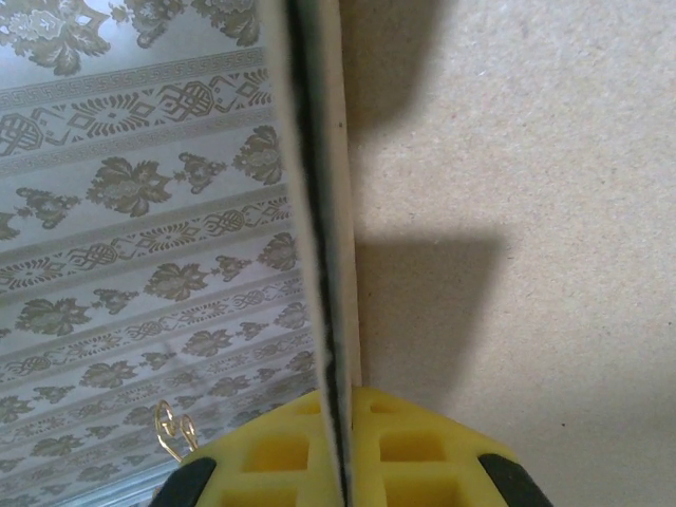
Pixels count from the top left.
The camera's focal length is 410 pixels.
What's the distance from my viewpoint to point (280, 241)?
499 mm.
depth check: point (182, 237) vs point (16, 455), which is farther
Point (16, 455).
Which one is less deep in the scene, point (99, 68) or point (208, 248)?
Point (99, 68).
